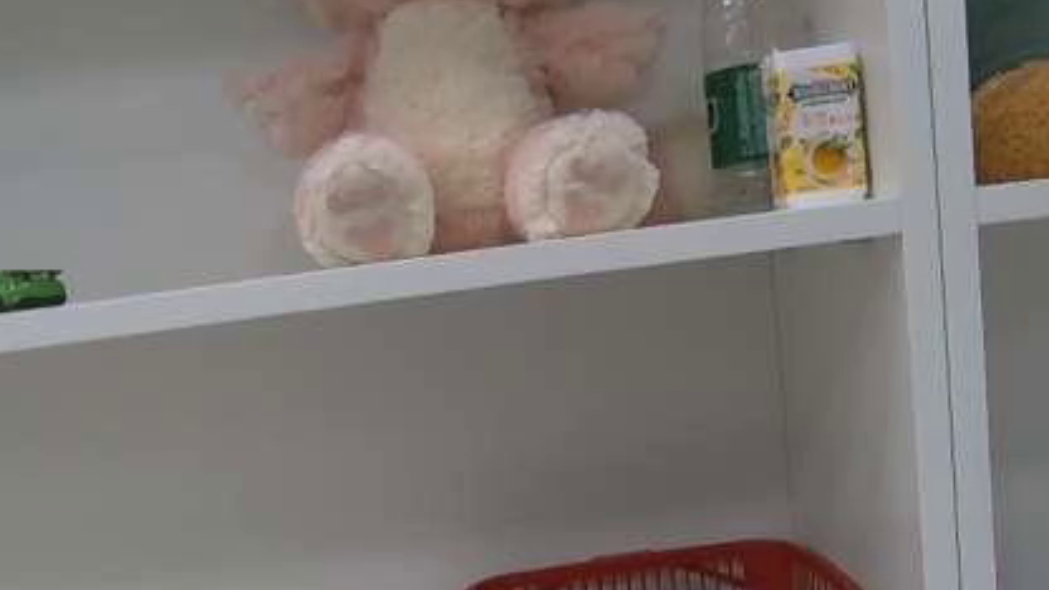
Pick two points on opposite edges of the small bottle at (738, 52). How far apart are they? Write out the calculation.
Actual span: about 3.6 cm
Opposite edges: (704, 52), (767, 52)
Span in pixels = 767 - 704 = 63 px
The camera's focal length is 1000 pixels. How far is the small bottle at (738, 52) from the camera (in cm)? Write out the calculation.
Distance from the camera = focal length * actual span / span in pixels = 1000 * 3.6 / 63 = 57.1 cm
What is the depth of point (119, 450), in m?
0.725
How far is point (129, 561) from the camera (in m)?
0.740
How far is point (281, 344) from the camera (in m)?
0.715
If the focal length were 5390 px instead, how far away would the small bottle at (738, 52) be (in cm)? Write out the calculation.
Distance from the camera = focal length * actual span / span in pixels = 5390 * 3.6 / 63 = 308.0 cm
